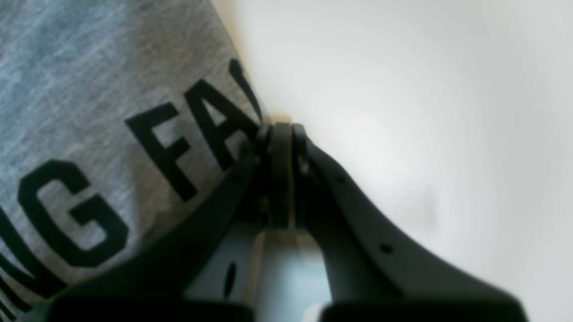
The spot at [472, 19] sits 10.4 cm from the camera.
Along the camera's viewing axis, the printed letters at [178, 143] are 11.1 cm out.
In camera coordinates, the spot at [425, 234] has a depth of 11.1 cm.
The camera's distance to the spot at [147, 81] comes out to 11.2 cm.
